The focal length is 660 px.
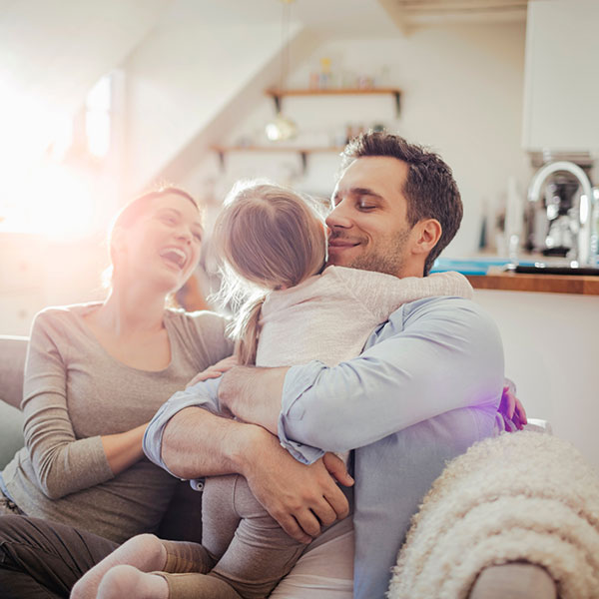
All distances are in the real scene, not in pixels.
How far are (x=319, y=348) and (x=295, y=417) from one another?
0.18 metres

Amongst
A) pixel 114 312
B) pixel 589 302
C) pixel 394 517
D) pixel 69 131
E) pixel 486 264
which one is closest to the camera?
pixel 394 517

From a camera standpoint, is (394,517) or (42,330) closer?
(394,517)

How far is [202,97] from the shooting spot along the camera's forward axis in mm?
5664

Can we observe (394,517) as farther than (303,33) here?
No

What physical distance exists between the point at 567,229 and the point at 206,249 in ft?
8.33

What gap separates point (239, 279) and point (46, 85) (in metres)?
3.45

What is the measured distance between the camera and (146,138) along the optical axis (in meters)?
5.82

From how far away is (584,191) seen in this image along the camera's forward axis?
289 cm

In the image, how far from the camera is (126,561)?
1046mm

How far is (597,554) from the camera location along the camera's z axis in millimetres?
844

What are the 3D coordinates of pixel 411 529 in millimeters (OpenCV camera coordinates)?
(174, 356, 1024)

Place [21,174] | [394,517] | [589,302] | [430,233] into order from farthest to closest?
1. [21,174]
2. [589,302]
3. [430,233]
4. [394,517]

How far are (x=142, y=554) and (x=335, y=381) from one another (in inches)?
16.7

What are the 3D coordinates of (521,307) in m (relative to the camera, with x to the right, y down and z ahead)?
(0.74, 0.03, 2.20)

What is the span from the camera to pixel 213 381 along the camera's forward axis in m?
1.30

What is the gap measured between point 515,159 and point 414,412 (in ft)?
15.7

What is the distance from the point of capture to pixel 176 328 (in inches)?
66.9

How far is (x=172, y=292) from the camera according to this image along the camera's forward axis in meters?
1.74

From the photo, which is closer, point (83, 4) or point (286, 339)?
point (286, 339)

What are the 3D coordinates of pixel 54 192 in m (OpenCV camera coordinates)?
(-2.02, -0.89, 5.47)

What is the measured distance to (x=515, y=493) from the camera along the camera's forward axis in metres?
0.92

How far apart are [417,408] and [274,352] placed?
32 cm
